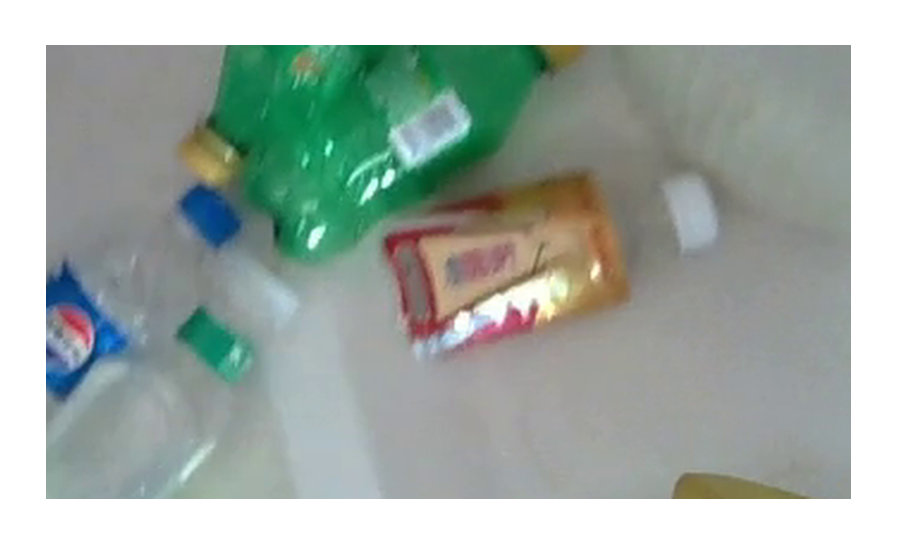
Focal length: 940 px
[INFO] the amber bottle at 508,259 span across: 2.2 inches
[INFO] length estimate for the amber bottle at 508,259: 5.1 inches
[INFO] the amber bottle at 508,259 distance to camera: 14.5 inches
